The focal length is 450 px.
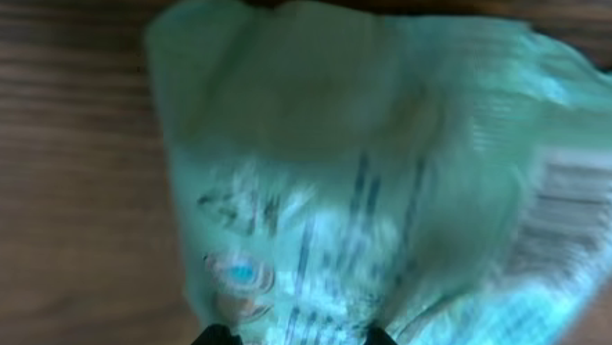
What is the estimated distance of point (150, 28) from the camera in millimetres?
74

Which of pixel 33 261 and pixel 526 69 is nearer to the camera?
pixel 526 69

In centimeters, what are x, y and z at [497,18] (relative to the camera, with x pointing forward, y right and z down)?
(6.9, 2.9, -2.3)

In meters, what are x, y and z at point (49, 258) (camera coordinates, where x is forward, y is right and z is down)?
(0.121, -0.071, 0.024)

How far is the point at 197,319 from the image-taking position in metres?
0.138

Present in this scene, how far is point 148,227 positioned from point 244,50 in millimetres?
56

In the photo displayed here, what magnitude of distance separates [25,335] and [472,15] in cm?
17.3

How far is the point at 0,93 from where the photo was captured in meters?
0.084

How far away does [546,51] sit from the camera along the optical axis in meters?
0.071

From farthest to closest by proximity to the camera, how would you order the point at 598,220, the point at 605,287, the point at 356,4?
the point at 605,287 > the point at 598,220 > the point at 356,4

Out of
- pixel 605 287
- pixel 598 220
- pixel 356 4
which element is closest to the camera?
pixel 356 4

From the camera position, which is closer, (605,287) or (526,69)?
(526,69)

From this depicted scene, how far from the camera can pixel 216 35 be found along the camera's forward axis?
2.91 inches

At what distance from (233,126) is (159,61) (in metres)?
0.016

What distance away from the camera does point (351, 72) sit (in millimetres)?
74

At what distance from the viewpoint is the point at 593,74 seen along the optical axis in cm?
7.4

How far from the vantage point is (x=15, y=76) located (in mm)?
82

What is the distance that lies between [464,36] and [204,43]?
0.041 m

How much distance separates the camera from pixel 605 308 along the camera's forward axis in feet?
0.388

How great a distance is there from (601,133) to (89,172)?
0.101 m

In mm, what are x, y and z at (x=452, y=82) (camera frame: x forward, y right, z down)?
(74, 24, -15)
